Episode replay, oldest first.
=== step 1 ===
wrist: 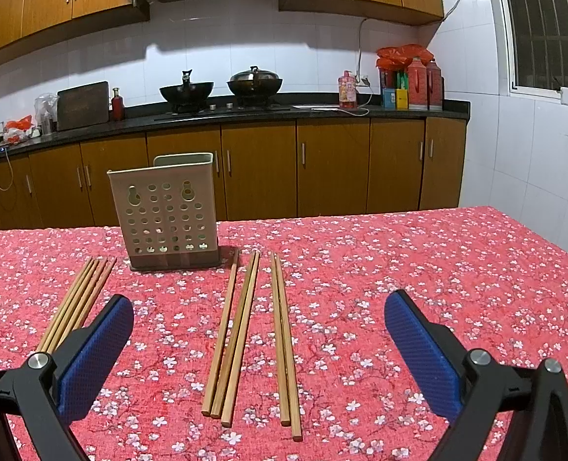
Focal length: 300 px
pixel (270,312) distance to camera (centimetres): 31.3
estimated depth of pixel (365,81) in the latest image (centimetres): 194.0
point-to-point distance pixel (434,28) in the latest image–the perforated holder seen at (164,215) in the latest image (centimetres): 230.4
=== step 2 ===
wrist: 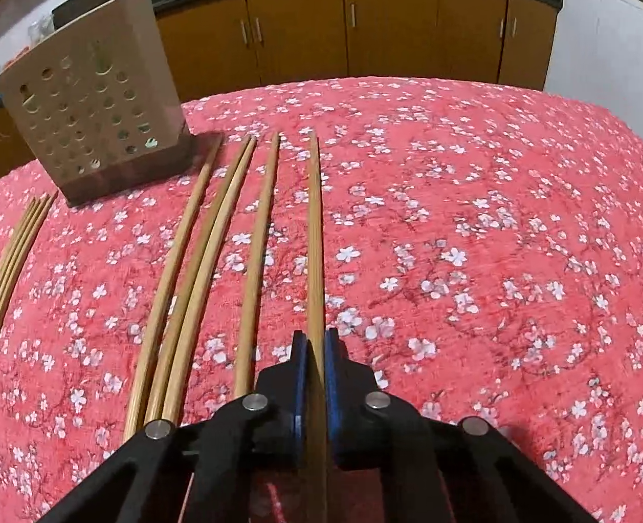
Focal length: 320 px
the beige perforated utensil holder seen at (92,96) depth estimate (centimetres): 14.8
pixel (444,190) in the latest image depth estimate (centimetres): 18.5
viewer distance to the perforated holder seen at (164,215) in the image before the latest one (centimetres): 35.4
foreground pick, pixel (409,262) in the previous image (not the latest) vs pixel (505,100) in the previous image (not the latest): pixel (409,262) in the previous image (not the latest)
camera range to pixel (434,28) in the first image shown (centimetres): 163.4
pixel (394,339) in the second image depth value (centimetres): 12.8
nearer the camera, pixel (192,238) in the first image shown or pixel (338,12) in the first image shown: pixel (192,238) in the first image shown
